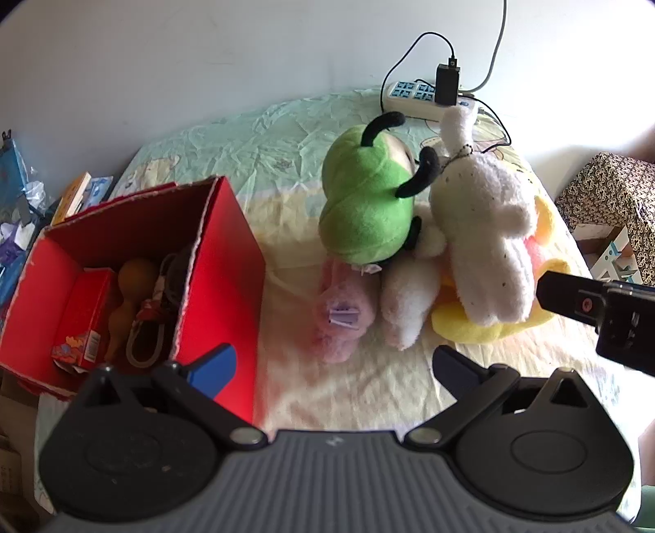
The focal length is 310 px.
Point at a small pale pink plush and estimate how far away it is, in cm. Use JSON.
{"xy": [346, 304], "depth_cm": 20.5}
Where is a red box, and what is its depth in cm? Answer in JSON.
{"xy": [153, 222], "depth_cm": 26.8}
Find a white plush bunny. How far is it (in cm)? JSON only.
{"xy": [483, 208], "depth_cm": 17.9}
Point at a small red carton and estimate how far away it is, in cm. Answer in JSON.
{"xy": [82, 332], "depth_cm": 25.9}
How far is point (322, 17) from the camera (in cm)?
42.1
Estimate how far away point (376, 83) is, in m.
0.550
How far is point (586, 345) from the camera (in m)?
0.232
